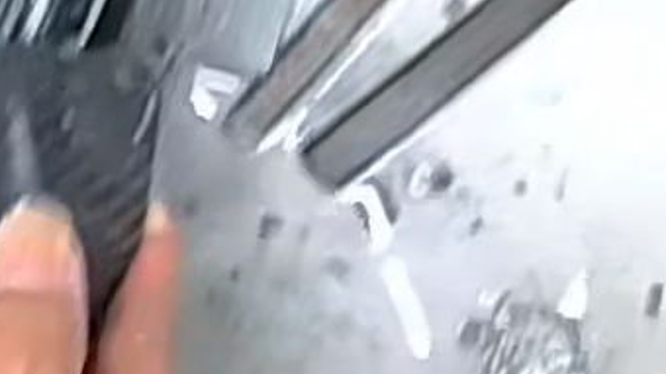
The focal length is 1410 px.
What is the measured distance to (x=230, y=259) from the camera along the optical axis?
1.839 ft

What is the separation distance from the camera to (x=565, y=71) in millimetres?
582

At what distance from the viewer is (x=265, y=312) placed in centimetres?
56.1

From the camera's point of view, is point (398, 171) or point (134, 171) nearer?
point (134, 171)

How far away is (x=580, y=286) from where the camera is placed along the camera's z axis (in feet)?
1.89

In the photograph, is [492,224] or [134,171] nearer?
[134,171]

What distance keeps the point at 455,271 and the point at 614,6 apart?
0.424 feet

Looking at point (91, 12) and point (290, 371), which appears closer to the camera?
point (91, 12)

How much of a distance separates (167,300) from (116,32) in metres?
0.07

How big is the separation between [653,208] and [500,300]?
75 millimetres

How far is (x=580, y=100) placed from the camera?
584 millimetres

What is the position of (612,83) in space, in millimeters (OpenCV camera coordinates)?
(116, -43, 585)

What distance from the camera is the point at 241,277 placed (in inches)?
22.07

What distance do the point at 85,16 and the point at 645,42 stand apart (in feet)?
1.04

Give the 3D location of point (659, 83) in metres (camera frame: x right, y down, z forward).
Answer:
(0.136, -0.043, 0.588)

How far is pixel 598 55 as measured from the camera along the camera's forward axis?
584 millimetres

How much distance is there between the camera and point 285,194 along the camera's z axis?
56.4 centimetres

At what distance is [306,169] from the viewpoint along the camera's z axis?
563mm

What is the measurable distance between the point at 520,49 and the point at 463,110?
0.115 feet

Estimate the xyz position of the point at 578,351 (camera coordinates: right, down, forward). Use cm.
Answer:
(10.0, 6.7, 57.4)

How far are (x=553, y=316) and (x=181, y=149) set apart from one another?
165 mm
